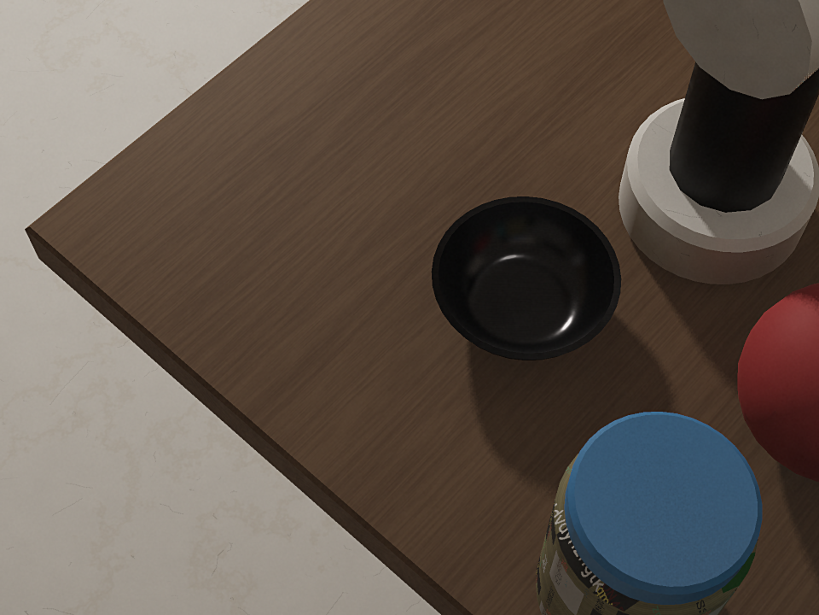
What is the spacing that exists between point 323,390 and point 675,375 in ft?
0.497

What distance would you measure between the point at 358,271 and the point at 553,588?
182mm

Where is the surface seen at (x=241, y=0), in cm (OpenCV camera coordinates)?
(-19.9, -36.4, 154.1)

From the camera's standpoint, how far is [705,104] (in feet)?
1.686

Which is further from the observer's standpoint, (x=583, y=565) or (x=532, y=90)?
(x=532, y=90)

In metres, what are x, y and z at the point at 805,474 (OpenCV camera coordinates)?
(0.155, 0.065, 0.508)

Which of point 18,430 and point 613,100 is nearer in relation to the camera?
point 613,100

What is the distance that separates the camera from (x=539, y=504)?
0.531 m

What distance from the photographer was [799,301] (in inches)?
19.86

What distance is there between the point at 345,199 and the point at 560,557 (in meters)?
0.227

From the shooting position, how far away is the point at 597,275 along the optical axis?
56.8 cm

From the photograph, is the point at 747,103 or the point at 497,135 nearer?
the point at 747,103

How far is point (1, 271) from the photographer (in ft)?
4.458

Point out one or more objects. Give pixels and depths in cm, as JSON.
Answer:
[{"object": "jar", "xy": [650, 522], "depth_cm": 42.0}]

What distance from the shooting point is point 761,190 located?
21.56 inches

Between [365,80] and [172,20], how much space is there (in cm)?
95.1

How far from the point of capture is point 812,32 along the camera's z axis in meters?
0.431

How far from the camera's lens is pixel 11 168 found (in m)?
1.423
